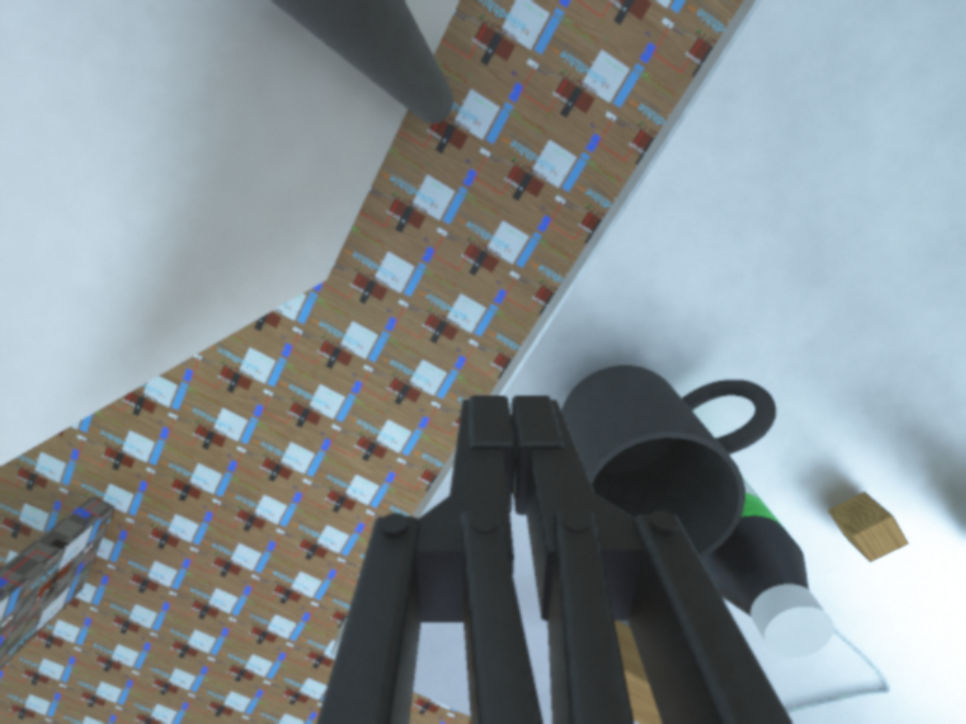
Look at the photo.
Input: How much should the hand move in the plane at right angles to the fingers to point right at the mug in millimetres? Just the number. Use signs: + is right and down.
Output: [115, 133]
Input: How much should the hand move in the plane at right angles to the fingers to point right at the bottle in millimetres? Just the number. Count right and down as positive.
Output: [130, 124]
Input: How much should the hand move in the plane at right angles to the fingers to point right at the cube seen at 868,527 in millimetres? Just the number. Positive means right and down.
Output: [244, 166]
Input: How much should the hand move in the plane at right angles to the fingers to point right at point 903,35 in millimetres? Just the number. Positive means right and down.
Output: [211, -108]
